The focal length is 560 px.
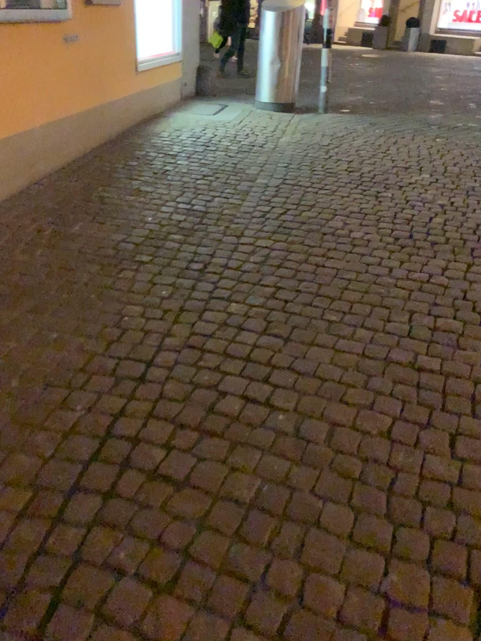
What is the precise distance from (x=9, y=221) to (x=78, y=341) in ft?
4.74

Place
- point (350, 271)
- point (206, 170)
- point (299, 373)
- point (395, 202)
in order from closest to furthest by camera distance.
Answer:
point (299, 373), point (350, 271), point (395, 202), point (206, 170)

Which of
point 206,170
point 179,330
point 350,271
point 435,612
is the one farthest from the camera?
point 206,170

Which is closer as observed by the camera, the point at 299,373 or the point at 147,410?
the point at 147,410

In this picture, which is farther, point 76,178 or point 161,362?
point 76,178

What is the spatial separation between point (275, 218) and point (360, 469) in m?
2.22

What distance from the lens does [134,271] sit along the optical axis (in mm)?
2877

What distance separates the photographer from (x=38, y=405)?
76.9 inches

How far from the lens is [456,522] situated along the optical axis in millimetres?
1554

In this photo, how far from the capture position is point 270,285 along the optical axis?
280 cm

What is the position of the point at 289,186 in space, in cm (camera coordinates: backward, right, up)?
(-424, 37, 101)

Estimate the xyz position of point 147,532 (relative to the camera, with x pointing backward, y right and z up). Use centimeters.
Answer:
(-151, -25, -57)

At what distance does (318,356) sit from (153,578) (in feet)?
3.63

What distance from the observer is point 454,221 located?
3.61 metres

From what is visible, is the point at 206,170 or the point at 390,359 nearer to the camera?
the point at 390,359

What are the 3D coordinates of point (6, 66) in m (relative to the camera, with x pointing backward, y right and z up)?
(-3.43, -1.44, 1.56)

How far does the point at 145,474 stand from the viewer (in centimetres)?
170

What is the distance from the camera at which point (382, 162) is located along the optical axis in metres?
4.85

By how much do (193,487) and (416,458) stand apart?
0.70m

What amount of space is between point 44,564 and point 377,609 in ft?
2.69

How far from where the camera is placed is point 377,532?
1515mm

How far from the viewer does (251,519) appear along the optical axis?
156cm

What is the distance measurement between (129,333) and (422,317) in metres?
1.29
